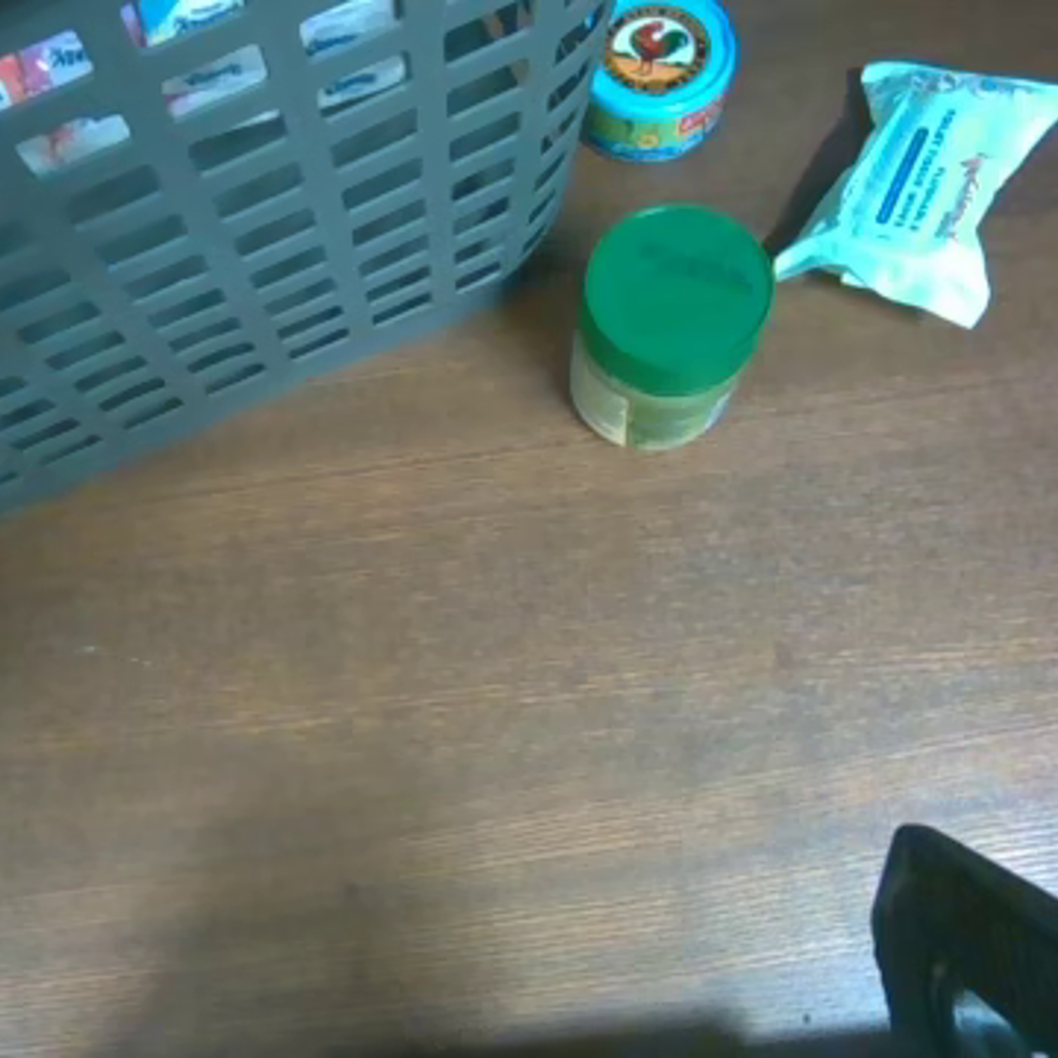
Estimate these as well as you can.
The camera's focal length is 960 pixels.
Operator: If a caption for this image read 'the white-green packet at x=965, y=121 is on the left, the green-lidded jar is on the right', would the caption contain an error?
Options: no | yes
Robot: yes
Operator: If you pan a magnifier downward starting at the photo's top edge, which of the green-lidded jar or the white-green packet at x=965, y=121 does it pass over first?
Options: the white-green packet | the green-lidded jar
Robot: the white-green packet
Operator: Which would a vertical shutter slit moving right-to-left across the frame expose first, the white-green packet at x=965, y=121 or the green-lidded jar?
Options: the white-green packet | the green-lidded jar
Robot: the white-green packet
